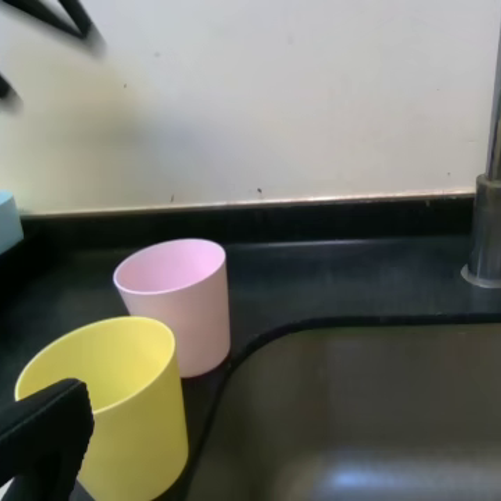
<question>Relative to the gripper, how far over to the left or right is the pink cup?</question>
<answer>Left by 89 millimetres.</answer>
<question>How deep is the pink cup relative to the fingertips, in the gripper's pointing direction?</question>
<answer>172 millimetres.</answer>
